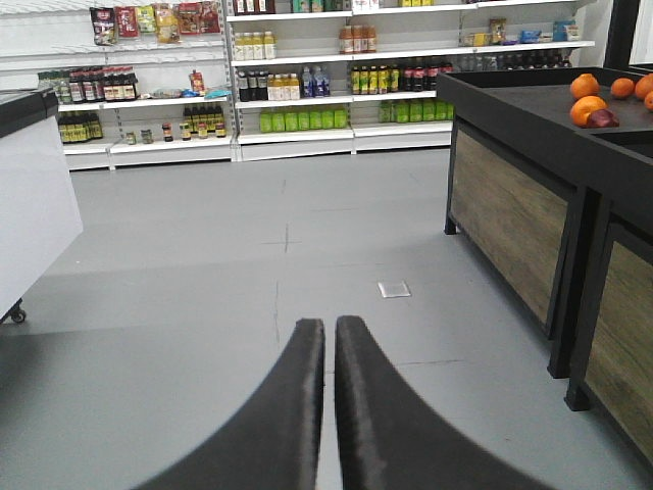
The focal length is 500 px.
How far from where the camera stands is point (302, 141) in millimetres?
3907

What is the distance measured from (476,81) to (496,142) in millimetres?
576

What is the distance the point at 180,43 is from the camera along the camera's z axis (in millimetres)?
3916

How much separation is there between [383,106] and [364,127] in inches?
8.87

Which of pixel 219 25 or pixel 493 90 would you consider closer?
pixel 493 90

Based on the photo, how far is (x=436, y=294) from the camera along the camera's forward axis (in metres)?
1.98

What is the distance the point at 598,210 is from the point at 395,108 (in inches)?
118.26

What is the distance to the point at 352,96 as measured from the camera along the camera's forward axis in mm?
3923

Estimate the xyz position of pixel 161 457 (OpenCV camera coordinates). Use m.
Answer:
(-0.419, 0.591, 1.312)

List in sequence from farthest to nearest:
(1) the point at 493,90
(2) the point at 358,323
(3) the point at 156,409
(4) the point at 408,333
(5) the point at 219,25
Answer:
(5) the point at 219,25
(1) the point at 493,90
(4) the point at 408,333
(3) the point at 156,409
(2) the point at 358,323

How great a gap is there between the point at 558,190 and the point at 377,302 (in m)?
0.81

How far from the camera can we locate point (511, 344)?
1658 millimetres

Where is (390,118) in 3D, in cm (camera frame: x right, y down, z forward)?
(54.1, -90.5, 415.6)

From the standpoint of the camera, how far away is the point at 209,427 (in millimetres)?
1399

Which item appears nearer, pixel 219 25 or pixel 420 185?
pixel 420 185

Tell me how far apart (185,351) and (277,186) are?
69.02 inches

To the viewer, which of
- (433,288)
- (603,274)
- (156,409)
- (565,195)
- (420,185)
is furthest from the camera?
(420,185)

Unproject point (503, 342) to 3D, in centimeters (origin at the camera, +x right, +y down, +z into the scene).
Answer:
(58.8, 37.4, 166.6)

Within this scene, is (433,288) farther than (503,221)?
Yes

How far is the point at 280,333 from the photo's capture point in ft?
5.87

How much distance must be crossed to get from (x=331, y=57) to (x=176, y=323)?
2559 mm

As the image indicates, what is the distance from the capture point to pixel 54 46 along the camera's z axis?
390.3 cm

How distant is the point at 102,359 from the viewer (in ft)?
5.59
